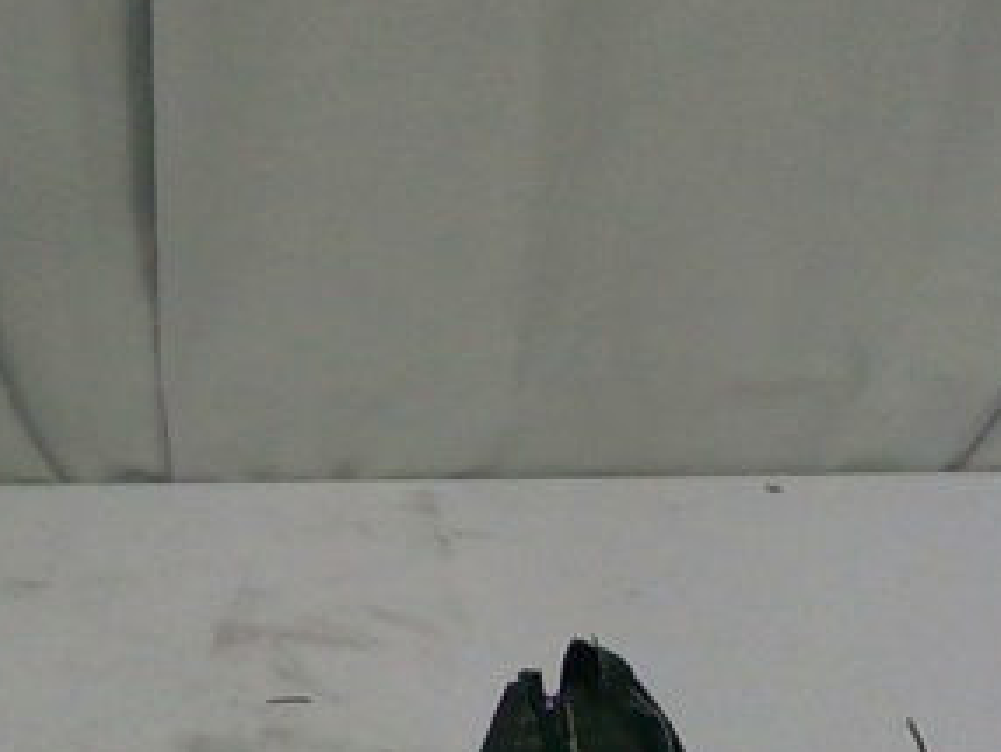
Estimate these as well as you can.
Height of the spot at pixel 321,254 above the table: 113 mm
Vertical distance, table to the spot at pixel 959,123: 162 mm
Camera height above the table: 331 mm
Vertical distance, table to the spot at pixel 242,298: 95 mm
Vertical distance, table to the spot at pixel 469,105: 171 mm
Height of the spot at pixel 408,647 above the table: 0 mm
